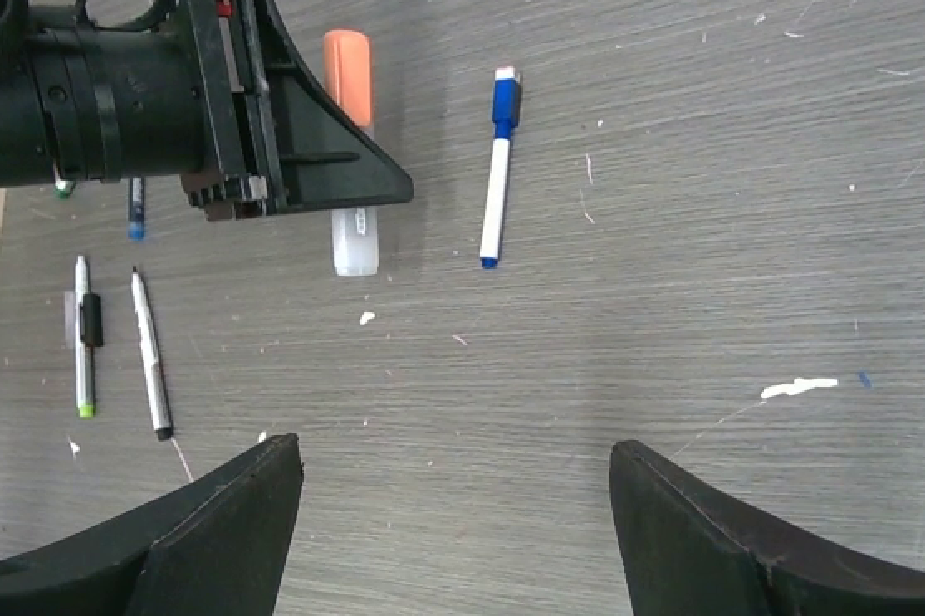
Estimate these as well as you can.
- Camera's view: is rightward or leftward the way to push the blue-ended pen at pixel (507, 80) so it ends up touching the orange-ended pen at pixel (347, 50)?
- Leftward
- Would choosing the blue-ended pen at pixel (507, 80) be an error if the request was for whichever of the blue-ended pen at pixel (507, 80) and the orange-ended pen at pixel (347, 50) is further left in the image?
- Yes
